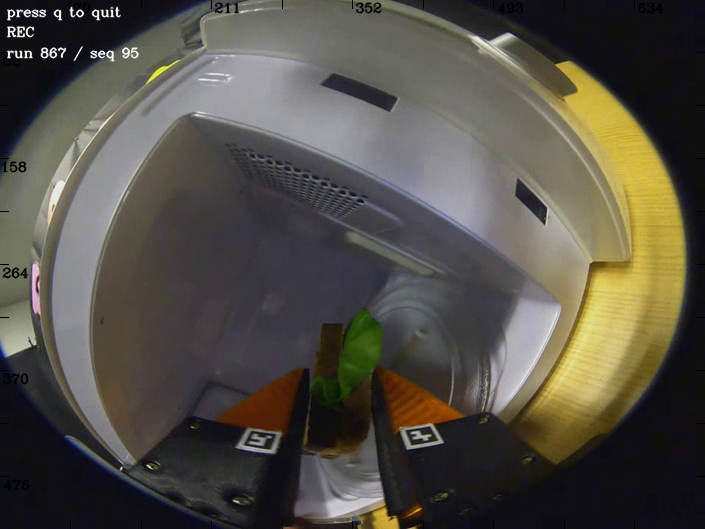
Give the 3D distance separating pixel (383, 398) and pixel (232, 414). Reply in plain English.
~2.6 inches

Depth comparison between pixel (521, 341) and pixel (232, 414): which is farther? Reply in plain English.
The farther one is pixel (521, 341).

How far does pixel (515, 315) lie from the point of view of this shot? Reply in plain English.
Maybe 3.9 inches.

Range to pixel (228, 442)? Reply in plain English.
Somewhere near 1.9 inches.

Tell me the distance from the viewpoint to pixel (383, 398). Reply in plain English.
It's roughly 3.6 inches from the lens.

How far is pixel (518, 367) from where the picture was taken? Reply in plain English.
It's roughly 3.4 inches from the lens.

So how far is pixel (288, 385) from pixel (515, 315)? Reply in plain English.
My estimate is 4.8 inches.

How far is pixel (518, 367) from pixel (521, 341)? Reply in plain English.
I get 0.6 inches.

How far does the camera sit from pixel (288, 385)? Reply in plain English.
It's about 3.9 inches away.

